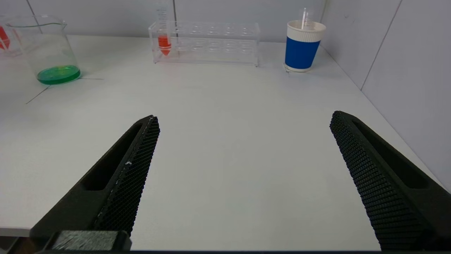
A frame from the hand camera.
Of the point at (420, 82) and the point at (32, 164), the point at (32, 164) is lower.
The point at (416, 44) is eleven centimetres above the table.
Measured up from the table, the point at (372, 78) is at three centimetres.
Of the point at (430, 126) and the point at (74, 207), the point at (74, 207) is higher.
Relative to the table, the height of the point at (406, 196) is fifteen centimetres.
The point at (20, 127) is zero centimetres above the table.
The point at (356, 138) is fifteen centimetres above the table.
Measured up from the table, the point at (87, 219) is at fifteen centimetres.
